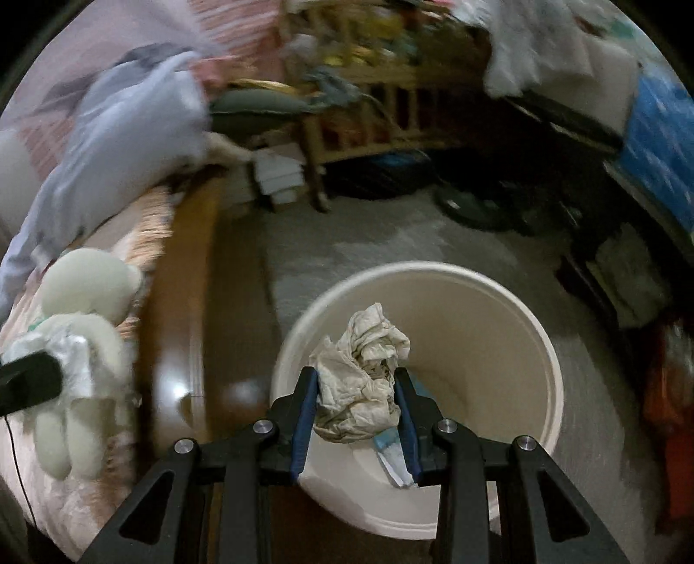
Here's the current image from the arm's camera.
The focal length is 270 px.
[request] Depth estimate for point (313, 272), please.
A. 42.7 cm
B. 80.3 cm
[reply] B. 80.3 cm
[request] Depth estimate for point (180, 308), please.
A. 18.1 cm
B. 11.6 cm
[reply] A. 18.1 cm
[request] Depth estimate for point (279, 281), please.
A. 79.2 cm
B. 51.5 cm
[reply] A. 79.2 cm
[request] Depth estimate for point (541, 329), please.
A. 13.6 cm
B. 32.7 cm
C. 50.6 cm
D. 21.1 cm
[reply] D. 21.1 cm
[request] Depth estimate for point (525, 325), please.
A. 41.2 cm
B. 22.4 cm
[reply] B. 22.4 cm
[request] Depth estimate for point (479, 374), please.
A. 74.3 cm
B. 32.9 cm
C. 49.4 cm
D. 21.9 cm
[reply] B. 32.9 cm
